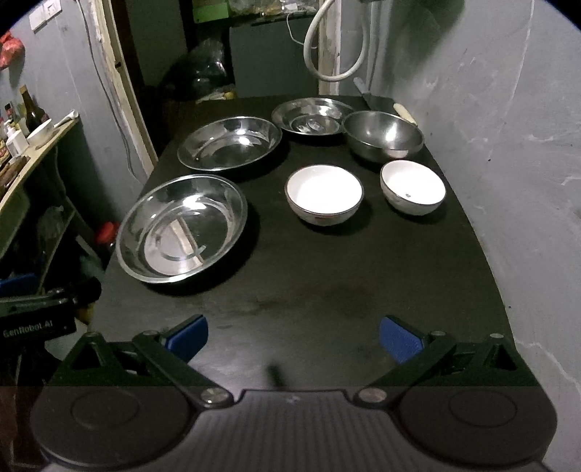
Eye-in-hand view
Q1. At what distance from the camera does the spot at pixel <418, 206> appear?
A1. The depth is 28.6 centimeters.

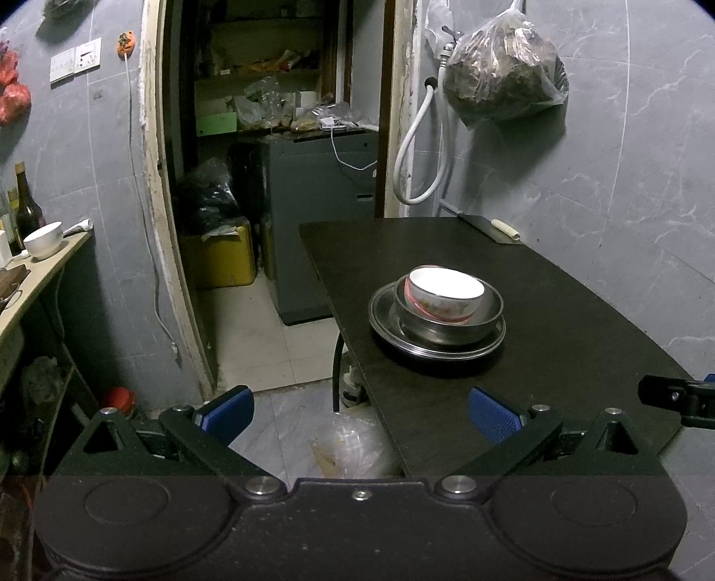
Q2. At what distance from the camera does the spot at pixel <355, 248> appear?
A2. The depth is 61.4 centimeters.

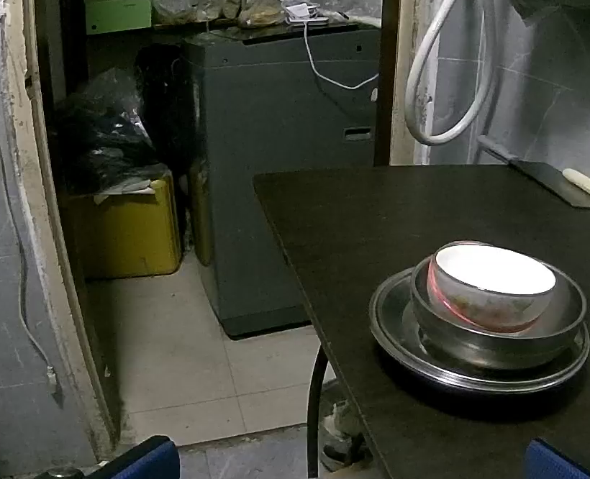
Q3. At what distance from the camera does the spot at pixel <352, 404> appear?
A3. The depth is 34.5 centimeters.

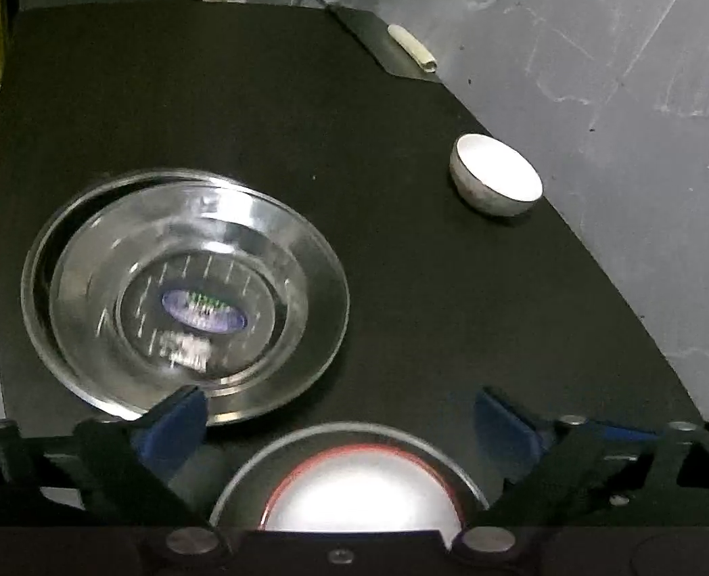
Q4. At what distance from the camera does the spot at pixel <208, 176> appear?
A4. The depth is 30.2 centimeters.

